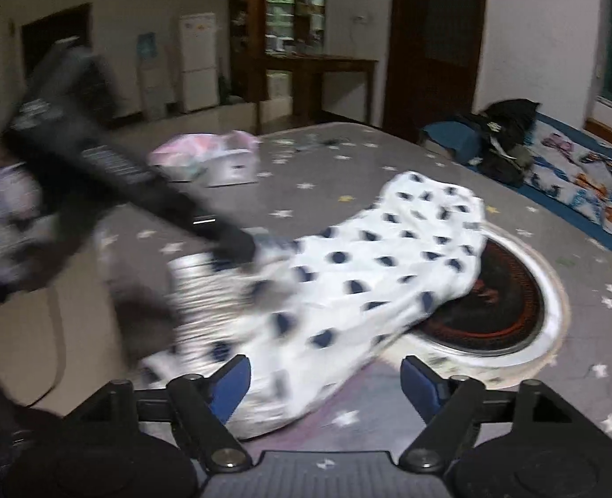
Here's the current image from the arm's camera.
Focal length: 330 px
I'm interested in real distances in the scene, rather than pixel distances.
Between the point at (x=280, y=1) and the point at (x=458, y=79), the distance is two thousand seven hundred forty-nine millimetres.
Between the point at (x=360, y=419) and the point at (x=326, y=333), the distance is seventy-six millimetres.
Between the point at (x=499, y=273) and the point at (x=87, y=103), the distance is four hundred seventy-two millimetres.
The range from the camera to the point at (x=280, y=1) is three thousand three hundred ninety-three millimetres.
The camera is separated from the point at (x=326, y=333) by two hundred sixty-four millimetres.
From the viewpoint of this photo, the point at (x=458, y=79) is two thousand ninety-two millimetres away.
